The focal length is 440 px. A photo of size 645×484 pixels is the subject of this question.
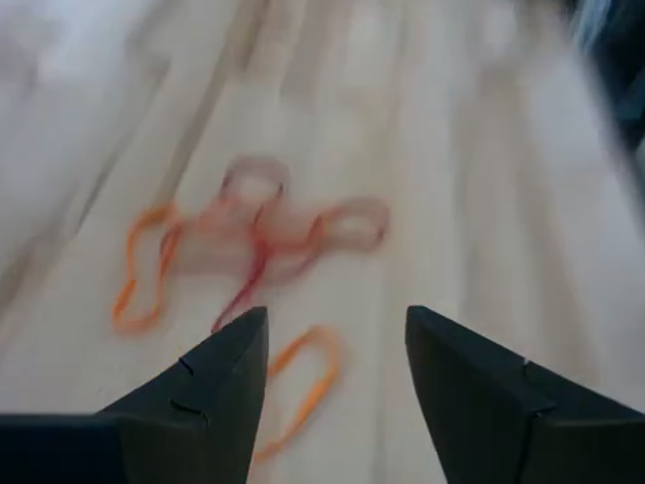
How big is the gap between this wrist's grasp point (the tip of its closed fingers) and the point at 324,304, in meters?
0.130

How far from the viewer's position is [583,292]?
276mm

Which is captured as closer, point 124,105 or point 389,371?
point 389,371

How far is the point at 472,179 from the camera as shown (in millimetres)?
315

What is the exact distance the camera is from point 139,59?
12.88 inches

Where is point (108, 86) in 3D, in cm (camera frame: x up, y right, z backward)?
(11.2, -15.4, -30.4)

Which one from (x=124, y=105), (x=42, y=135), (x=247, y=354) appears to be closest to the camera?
(x=247, y=354)

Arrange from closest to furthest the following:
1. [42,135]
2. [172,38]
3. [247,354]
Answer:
[247,354], [42,135], [172,38]

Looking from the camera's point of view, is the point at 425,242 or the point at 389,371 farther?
the point at 425,242

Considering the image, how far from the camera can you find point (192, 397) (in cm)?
6.1

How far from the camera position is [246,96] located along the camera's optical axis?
1.065 feet

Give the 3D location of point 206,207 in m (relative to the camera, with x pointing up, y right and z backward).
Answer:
(0.021, -0.071, -0.261)

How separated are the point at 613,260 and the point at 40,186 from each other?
1.197ft

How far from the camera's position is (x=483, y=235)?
0.287 meters

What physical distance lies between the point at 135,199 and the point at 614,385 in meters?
0.291

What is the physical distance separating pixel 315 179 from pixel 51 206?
160 millimetres

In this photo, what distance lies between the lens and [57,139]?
270 millimetres

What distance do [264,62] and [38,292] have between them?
24.0 centimetres

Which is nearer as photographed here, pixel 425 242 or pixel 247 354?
pixel 247 354

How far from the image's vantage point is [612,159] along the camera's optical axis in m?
0.357

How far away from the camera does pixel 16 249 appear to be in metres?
0.224

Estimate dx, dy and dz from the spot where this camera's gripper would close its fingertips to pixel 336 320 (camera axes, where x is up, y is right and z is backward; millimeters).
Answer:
(-22, 3, -125)

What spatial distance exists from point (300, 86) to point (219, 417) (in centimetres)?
31.6

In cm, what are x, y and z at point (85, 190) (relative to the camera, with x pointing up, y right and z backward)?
(3.1, -14.2, -25.3)

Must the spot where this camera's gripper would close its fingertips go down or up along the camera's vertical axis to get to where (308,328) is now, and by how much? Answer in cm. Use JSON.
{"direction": "down", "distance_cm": 2.6}

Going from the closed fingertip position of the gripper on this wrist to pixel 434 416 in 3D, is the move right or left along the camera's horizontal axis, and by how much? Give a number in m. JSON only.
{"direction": "right", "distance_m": 0.019}

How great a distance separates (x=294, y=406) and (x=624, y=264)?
0.782 feet
